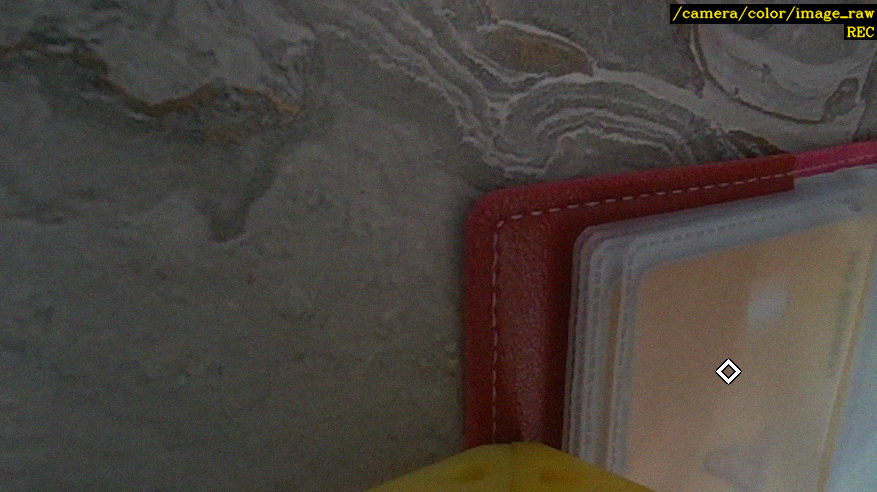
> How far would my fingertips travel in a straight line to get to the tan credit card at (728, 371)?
3.8 cm
